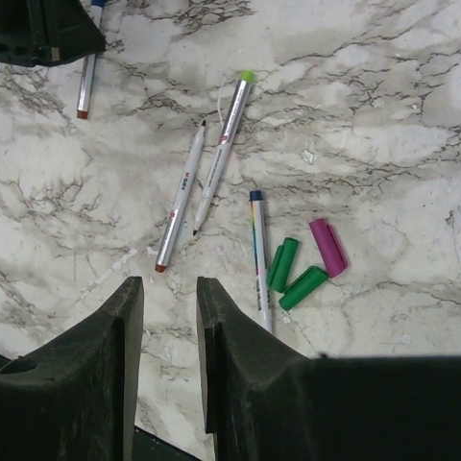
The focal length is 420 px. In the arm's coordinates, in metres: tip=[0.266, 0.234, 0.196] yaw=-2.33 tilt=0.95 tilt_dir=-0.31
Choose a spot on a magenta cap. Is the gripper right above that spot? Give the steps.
Magenta cap: pixel (335, 261)
Going straight down, the gripper lands at: (307, 244)
Offset right in the picture ~ 0.022 m
Offset up in the picture ~ -0.010 m
Picture right, in the arm's axes = (cos(yaw), sin(yaw)) = (cos(-2.33), sin(-2.33)) = (-0.688, -0.725)
Picture up, in the arm's axes = (-sin(yaw), cos(yaw)) = (0.725, -0.688)
Move = offset right * picture right + offset up * picture up = 0.022 * (-0.688, -0.725) + (-0.010) * (0.725, -0.688) = (-0.022, -0.009) m
Goal = tip + move = (0.266, 0.234) + (-0.022, -0.009) = (0.244, 0.225) m
Distance to move = sqrt((-0.022)**2 + (-0.009)**2) = 0.024 m
Lined up (within 0.02 m)? 0.024 >= 0.02, so no
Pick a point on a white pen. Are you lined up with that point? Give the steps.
White pen: pixel (84, 110)
Going straight down, the gripper lands at: (307, 244)
Offset right in the picture ~ -0.211 m
Offset up in the picture ~ 0.121 m
Picture right, in the arm's axes = (cos(yaw), sin(yaw)) = (cos(-2.33), sin(-2.33)) = (-0.688, -0.725)
Picture up, in the arm's axes = (-sin(yaw), cos(yaw)) = (0.725, -0.688)
Move = offset right * picture right + offset up * picture up = -0.211 * (-0.688, -0.725) + 0.121 * (0.725, -0.688) = (0.233, 0.070) m
Goal = tip + move = (0.266, 0.234) + (0.233, 0.070) = (0.499, 0.304) m
Distance to move = sqrt(0.233**2 + 0.070**2) = 0.243 m
Lined up (within 0.02 m)? 0.243 >= 0.02, so no
